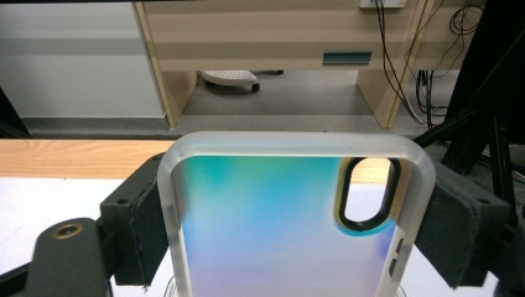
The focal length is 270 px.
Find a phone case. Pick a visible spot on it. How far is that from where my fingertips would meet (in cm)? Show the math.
Where the fingertips would meet: at (283, 163), depth ≈ 11.2 cm
Phone case: at (265, 238), depth ≈ 7.9 cm
Forward = object depth - fingertip depth = 7.9 - 11.2 = -3.3 cm
Right of the fingertips ≈ -0.8 cm
Down from the fingertips ≈ 2.0 cm
Distance = sqrt(forward^2 + right^2 + down^2) = sqrt((-3.3)^2 + (-0.8)^2 + 2.0^2) = 3.9 cm
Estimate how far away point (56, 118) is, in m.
1.484
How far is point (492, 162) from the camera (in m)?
0.996
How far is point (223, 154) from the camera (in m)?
0.060
